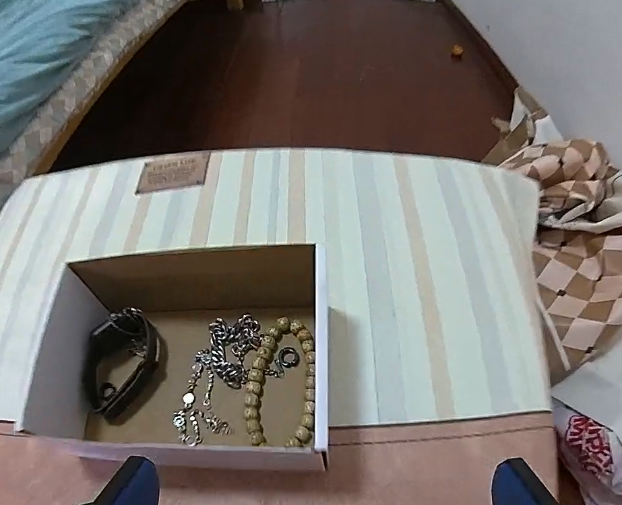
- What is the depth value of the open cardboard box at pixel column 58, row 331 (inches)? Return JSON.
- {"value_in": 9.2}
- How far off is the checkered cloth at pixel column 591, row 250 from the spot at pixel column 54, row 369 (inches)? Return JSON.
- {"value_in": 29.8}
- Please verify whether the lens is less than 50 inches from the checkered cloth at pixel column 591, row 250. Return JSON.
- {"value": true}
- Which is the closer of the two, the spot at pixel column 491, row 363 or the spot at pixel column 588, row 142? Return JSON.
- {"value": "spot at pixel column 491, row 363"}
- What is the Euclidean distance between the black wristband at pixel column 122, row 368 and the open cardboard box at pixel column 58, row 331 (inches)? Return JSON.
- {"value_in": 2.4}
